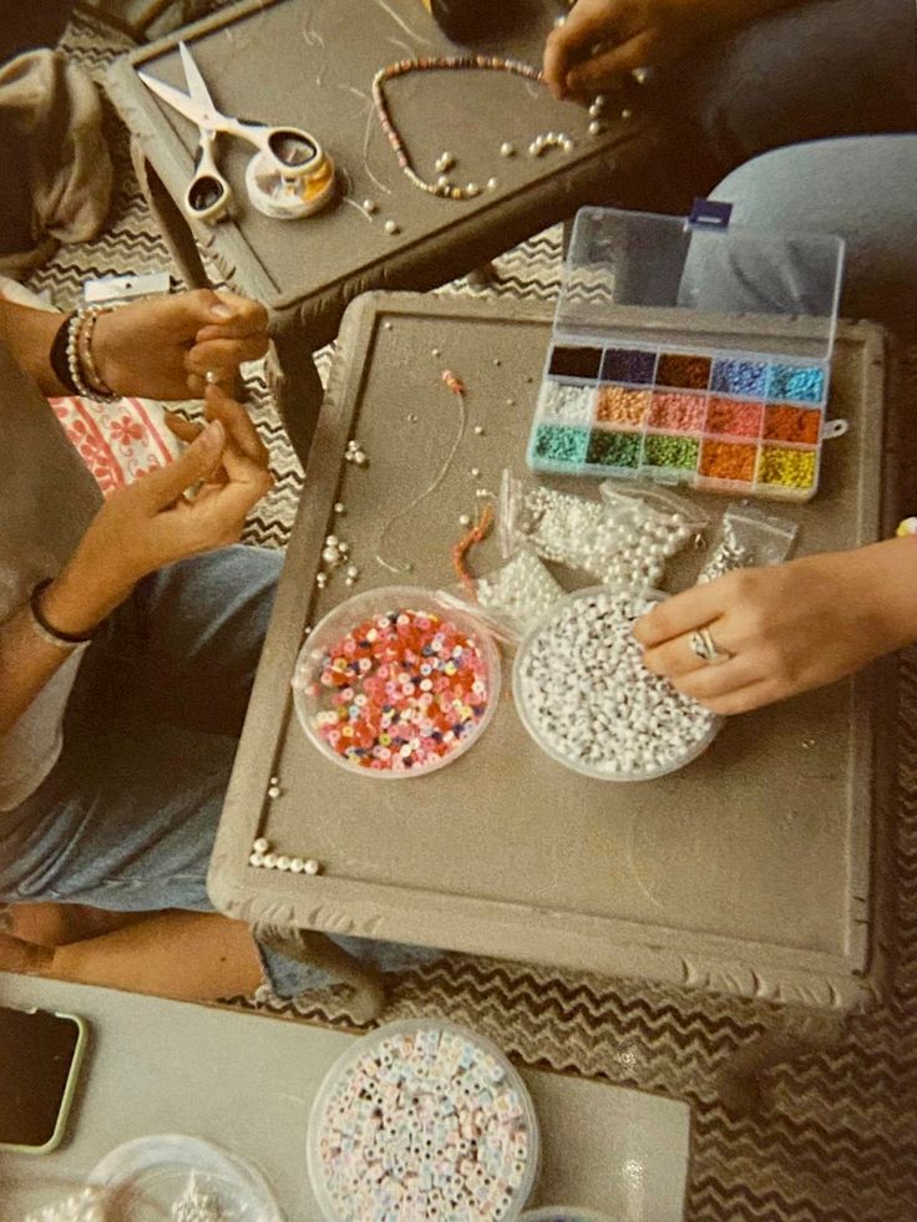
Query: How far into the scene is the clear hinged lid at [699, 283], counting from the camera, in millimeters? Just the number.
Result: 1091
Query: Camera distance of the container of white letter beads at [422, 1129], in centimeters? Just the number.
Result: 90.0
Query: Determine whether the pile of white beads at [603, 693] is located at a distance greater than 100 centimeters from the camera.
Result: No
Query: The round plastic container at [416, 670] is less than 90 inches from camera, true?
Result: Yes
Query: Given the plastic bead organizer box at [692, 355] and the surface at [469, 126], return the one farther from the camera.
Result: surface at [469, 126]
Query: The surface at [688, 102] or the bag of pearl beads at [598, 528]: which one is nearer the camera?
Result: bag of pearl beads at [598, 528]
